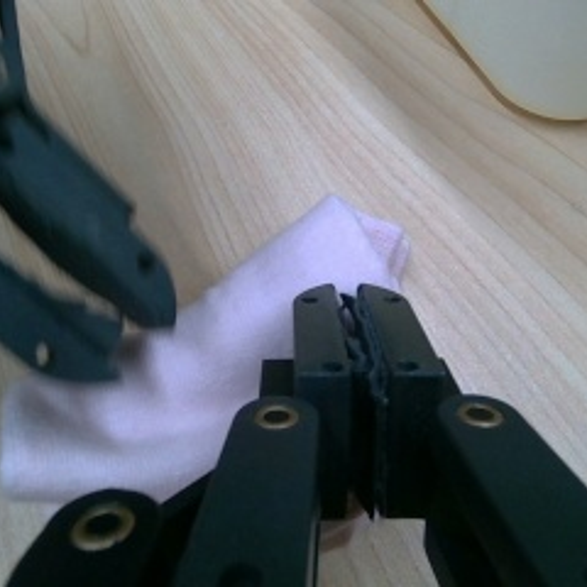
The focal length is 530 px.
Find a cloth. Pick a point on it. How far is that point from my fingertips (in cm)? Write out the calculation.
Where the fingertips would meet: at (344, 324), depth ≈ 11.2 cm
Cloth: at (189, 368), depth ≈ 10.3 cm
Forward = object depth - fingertip depth = 10.3 - 11.2 = -0.9 cm
Right of the fingertips ≈ -3.1 cm
Down from the fingertips ≈ 0.8 cm
Total distance = sqrt(forward^2 + right^2 + down^2) = sqrt((-0.9)^2 + (-3.1)^2 + 0.8^2) = 3.3 cm
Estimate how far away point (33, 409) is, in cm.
10.4
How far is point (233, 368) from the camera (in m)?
0.104
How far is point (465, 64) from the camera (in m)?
0.193
